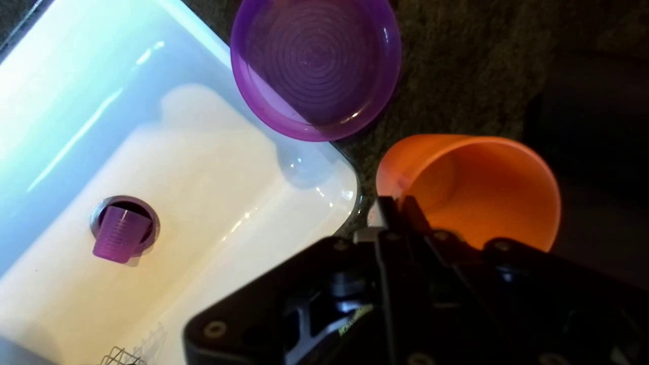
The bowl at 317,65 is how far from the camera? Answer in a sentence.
Relative to the camera, the bowl at 317,65 sits at a depth of 42.4 cm.

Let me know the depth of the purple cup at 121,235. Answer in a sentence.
From the lens, the purple cup at 121,235 is about 65.2 cm away.

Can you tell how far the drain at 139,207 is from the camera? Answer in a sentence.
Relative to the camera, the drain at 139,207 sits at a depth of 65.8 cm.

